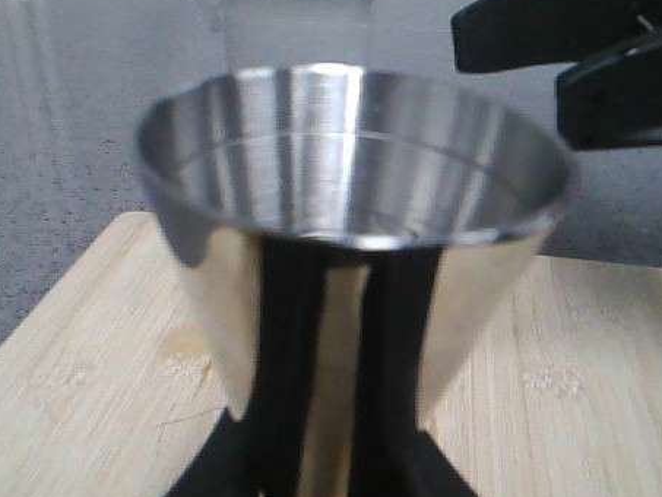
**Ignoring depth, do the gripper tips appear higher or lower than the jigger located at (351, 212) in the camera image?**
The gripper tips are lower in the camera image.

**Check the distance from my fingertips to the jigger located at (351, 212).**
Distance is 4.1 cm.

